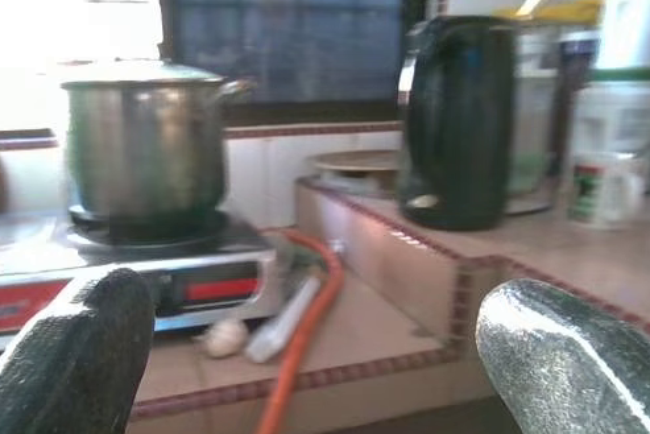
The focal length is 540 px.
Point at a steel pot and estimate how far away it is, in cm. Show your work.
Location: (118, 99)
Endpoints: (68, 130), (224, 157)
Span in the image = √((224 − 68)² + (157 − 130)²) = 158 px
True span ≈ 19.2 cm
Distance = focal length × true span ÷ span in the image = 540 × 19.2 ÷ 158 = 65.6 cm
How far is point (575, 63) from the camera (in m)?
0.97
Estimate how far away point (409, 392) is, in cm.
58.2
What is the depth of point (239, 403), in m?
0.52
